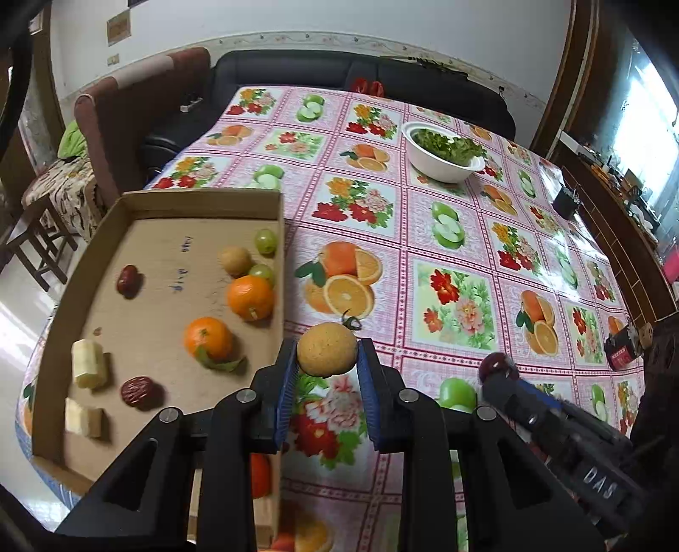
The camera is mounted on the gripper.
Question: Is distance camera to pixel (209, 342) smaller than 100 mm?
Answer: no

Question: 100 mm — is pixel (551, 257) closer than that to the camera?
Answer: no

Question: Under 400 mm from the camera, pixel (264, 195)?
Answer: yes

Question: Please tell me the depth of pixel (439, 431) as seen from the camera.
Answer: 59 mm

Question: Pixel (551, 257) from pixel (199, 102), distance?
Answer: 1720 mm

Question: Compute the depth difference, pixel (199, 102) minus pixel (262, 107).
Answer: 722 mm

